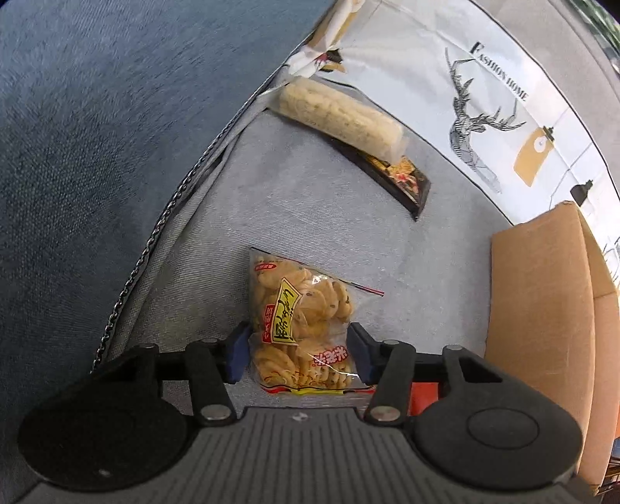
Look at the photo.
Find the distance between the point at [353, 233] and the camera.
0.233 metres
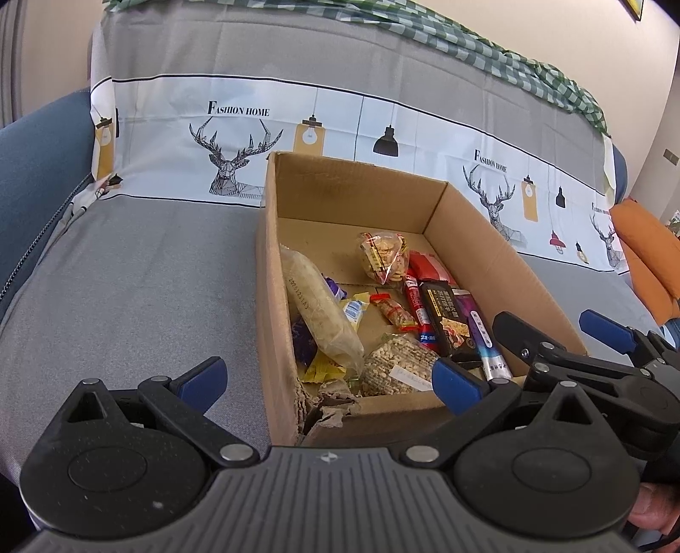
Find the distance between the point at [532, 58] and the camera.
0.671 metres
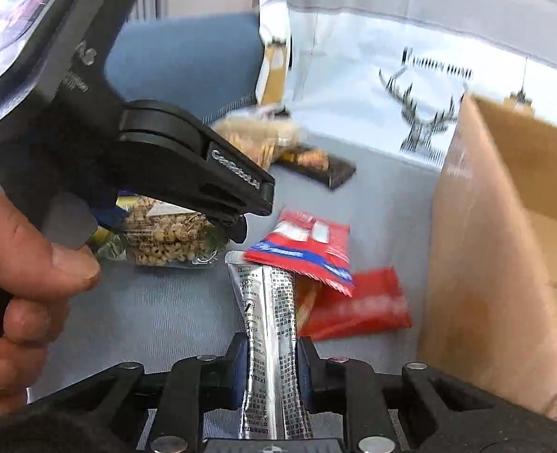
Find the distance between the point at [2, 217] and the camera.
0.073 metres
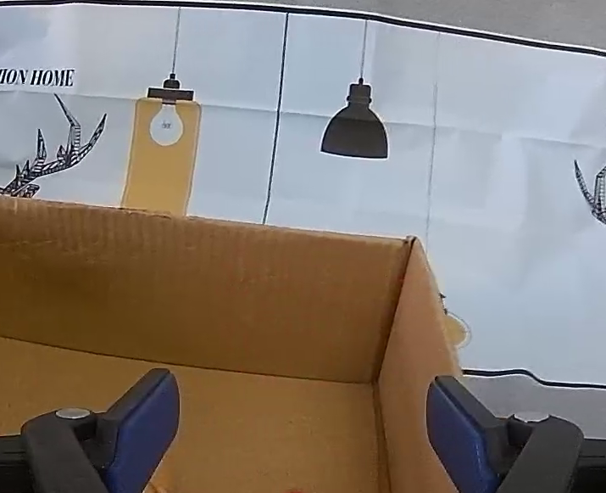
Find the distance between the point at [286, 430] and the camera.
0.341 metres
